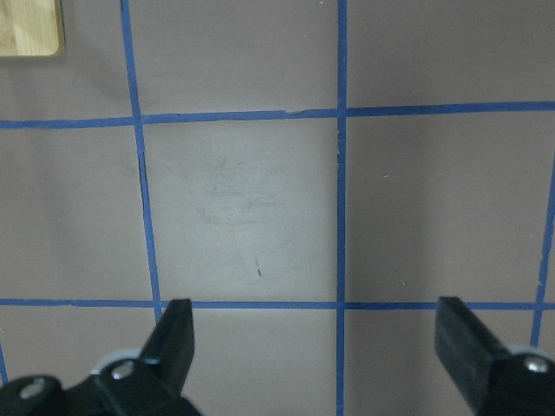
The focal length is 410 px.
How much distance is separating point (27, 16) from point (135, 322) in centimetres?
38.8

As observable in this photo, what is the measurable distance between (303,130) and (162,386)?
0.393 metres

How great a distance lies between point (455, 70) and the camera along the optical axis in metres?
0.436

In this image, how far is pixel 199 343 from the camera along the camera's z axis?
1.768ft

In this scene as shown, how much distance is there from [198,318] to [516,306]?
398 millimetres

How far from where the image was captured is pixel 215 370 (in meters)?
0.546

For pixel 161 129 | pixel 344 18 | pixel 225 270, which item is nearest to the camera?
pixel 344 18

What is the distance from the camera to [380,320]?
0.511 meters

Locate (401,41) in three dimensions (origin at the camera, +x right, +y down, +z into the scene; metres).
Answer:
(0.124, -0.177, 0.433)

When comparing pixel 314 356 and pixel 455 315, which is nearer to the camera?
pixel 455 315

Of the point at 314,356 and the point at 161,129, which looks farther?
the point at 314,356

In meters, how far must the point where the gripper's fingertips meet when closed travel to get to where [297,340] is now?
0.391

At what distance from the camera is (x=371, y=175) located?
0.469m

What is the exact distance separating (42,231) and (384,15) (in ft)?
1.591

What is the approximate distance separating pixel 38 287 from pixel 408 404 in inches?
20.27

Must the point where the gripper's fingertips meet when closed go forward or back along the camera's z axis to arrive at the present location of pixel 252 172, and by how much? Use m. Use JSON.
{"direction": "forward", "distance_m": 0.320}

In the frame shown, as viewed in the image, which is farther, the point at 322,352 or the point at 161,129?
the point at 322,352

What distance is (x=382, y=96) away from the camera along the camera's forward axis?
0.447 metres

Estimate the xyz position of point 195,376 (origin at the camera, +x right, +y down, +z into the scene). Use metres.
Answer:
(-0.121, 0.231, 0.551)

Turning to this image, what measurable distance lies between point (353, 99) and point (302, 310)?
0.872ft

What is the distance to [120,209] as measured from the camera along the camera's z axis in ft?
1.649

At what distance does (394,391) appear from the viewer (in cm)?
53.3

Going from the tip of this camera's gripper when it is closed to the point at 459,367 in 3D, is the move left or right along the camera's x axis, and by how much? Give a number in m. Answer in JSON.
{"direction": "right", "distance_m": 0.042}

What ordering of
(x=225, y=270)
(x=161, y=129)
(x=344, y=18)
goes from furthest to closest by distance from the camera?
(x=225, y=270), (x=161, y=129), (x=344, y=18)

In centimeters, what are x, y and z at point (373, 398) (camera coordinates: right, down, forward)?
(11.8, 25.4, 53.7)

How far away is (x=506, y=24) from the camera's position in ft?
1.382

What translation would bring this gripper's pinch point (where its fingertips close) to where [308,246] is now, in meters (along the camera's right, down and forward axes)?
(0.017, 0.010, 0.336)
